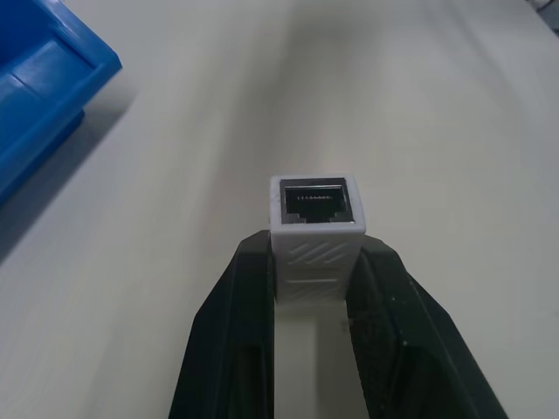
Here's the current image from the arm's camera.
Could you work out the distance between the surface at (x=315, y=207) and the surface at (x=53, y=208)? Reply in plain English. That's roughly 11.9cm.
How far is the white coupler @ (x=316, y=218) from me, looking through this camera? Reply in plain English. The depth is 7.9cm.
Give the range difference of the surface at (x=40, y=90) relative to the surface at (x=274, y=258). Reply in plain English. Roughly 4.3cm farther from the camera.
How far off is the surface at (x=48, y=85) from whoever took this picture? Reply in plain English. Roughly 12.8cm.
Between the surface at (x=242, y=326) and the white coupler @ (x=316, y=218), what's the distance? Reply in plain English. They're about 2.9cm apart.
